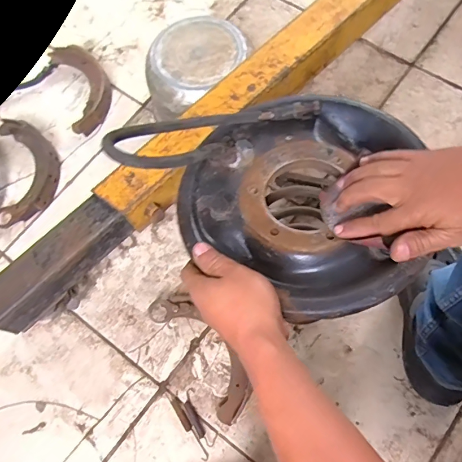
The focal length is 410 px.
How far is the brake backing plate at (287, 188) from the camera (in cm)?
42.3
